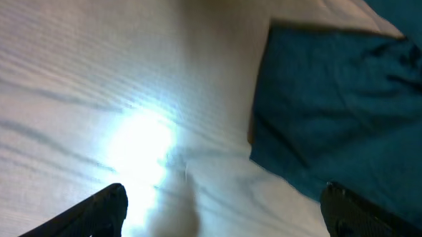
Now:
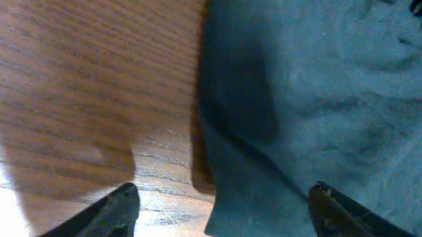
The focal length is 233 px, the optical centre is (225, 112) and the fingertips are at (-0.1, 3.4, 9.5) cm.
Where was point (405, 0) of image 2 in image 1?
[396, 54]
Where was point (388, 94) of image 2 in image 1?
[373, 111]
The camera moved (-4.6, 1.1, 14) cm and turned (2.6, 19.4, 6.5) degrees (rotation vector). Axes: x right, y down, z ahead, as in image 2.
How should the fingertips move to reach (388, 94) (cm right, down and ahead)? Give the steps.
Match in image 1: (373, 111)
Lens distortion: small
Without the rotation = (373, 111) rotated by (-2.6, -19.4, -6.5) degrees = (279, 111)
Disparity in x = 279 − 388 = -109 px
Pixels from centre = 279 − 225 = 54 px
Depth = (focal length × move right − pixels from centre × move ahead) / disparity = (233 × (-4.6) − 54 × 14) / (-109) = (-1071.8 − 756) / (-109) = -1827.8 / (-109) = 16.8 cm
Right of the camera = (x − centre x) × depth / focal length = (388 − 225) × 16.8 / 233 = 11.8 cm
Down from the camera = (y − centre y) × depth / focal length = (94 − 112) × 16.8 / 233 = -1.3 cm
Offset = (right, down, depth) − fingertips = (11.8, -1.3, 16.8) − (-0.1, 3.4, 9.5) = (11.9, -4.7, 7.3) cm
Would closing now pinch that exact spot? no
